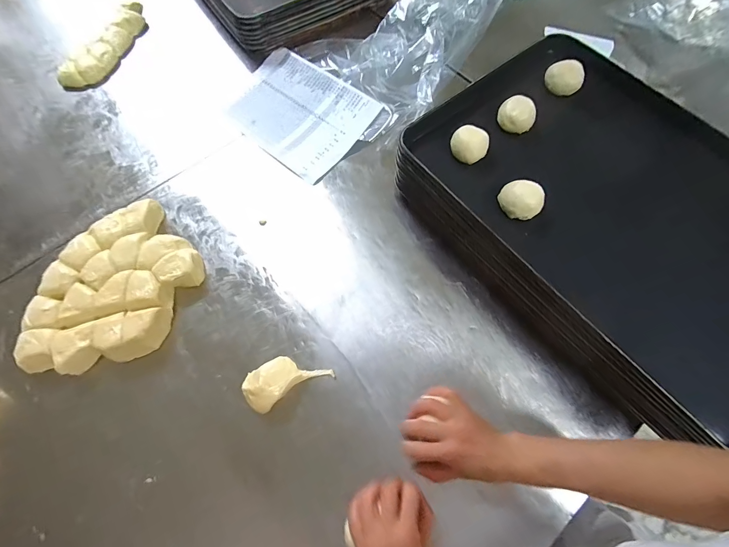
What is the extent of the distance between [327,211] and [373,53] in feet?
1.207

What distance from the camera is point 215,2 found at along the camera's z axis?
70.9 centimetres

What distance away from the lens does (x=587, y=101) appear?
0.592m

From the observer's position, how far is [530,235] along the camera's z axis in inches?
19.70

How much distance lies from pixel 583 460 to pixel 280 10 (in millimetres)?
883

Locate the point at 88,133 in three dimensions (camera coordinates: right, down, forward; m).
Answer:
(-0.528, -0.269, 0.653)

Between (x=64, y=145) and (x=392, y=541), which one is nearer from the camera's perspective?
(x=392, y=541)

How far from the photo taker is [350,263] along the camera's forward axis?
56.0 cm

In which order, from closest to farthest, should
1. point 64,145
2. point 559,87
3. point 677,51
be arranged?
point 559,87
point 64,145
point 677,51

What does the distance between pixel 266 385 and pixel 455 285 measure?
319 mm

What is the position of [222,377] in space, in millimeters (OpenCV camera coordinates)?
(-207, 152, 499)

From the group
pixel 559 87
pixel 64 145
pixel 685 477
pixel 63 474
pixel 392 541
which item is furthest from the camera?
pixel 64 145

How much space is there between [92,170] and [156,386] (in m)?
0.424

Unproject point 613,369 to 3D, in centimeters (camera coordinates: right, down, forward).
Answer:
(31.0, 11.9, 42.5)

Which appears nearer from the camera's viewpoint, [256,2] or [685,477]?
[685,477]

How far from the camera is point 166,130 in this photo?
26.11 inches

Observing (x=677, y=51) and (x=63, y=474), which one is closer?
(x=63, y=474)

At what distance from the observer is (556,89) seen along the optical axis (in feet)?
1.915

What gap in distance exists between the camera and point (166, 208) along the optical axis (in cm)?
59.5

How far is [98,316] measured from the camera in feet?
1.640

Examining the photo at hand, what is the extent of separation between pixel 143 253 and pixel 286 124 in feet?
1.142

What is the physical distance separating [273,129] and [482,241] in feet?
1.467

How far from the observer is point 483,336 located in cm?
51.7
